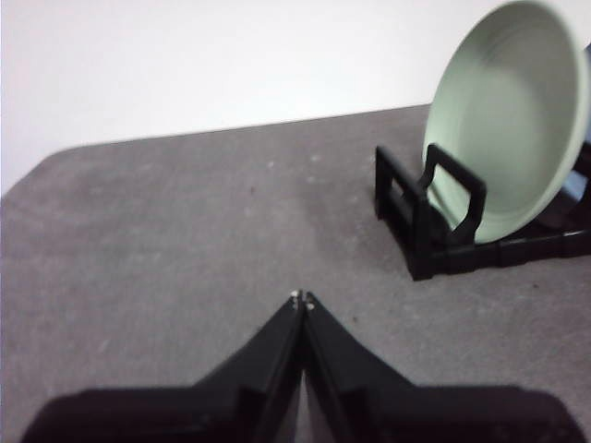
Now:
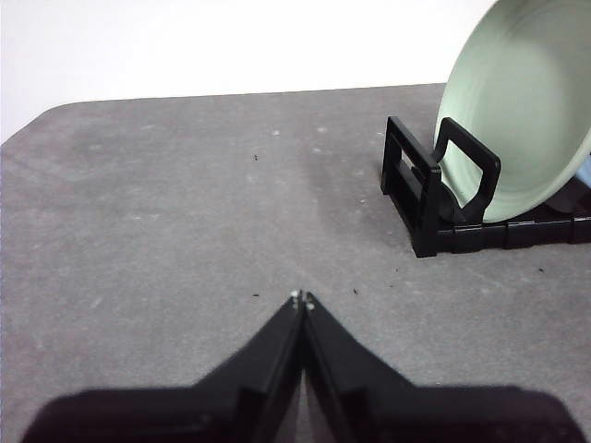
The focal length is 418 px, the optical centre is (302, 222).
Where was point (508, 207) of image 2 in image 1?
[499, 226]
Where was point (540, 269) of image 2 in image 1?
[535, 286]
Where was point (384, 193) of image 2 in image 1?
[379, 218]
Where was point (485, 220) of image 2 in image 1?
[477, 240]
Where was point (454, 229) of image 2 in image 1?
[447, 251]
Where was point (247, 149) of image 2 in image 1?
[243, 182]
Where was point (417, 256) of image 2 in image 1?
[414, 279]
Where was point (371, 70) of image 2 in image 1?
[360, 97]
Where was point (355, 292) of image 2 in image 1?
[354, 319]
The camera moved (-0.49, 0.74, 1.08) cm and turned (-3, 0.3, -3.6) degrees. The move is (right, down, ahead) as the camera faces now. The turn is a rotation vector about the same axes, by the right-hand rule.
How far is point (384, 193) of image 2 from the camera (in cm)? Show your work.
Same point in image 1: (379, 218)
Lens distortion: small
With the camera's turn undone = (379, 218) rotated by (3, -0.3, 3.6) degrees = (378, 201)
Disparity in y = 201 - 193 = 8 px, too small to triangulate
Estimated depth ~ 42.6 cm
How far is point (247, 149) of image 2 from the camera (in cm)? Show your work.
Same point in image 1: (243, 182)
Lens distortion: small
With the camera's turn undone = (243, 182) rotated by (3, -0.3, 3.6) degrees = (244, 156)
Disparity in y = 156 - 149 = 7 px, too small to triangulate
Estimated depth ~ 52.8 cm
